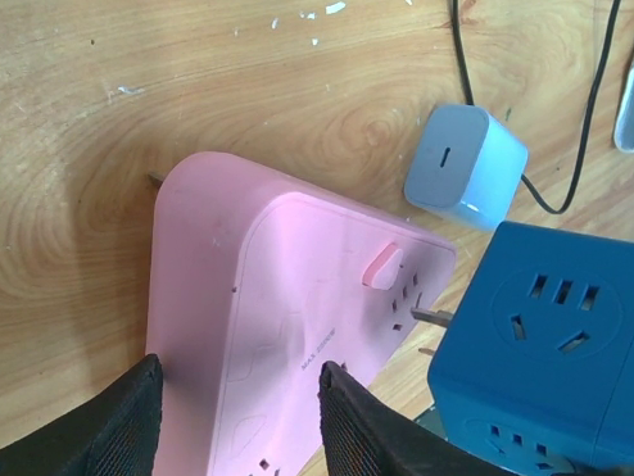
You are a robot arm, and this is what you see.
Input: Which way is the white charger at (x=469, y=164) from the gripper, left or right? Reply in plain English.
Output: With respect to the fingers, the white charger at (x=469, y=164) is located on the right.
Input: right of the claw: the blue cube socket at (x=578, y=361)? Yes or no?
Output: Yes.
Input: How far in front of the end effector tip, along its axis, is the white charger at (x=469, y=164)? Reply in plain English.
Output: To be level with the white charger at (x=469, y=164), the gripper must still advance 9.5 cm.
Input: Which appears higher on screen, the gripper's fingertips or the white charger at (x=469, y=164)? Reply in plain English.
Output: The white charger at (x=469, y=164) is higher in the image.
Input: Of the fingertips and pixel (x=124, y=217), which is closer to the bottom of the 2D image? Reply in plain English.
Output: The fingertips are closer to the bottom edge than pixel (x=124, y=217).
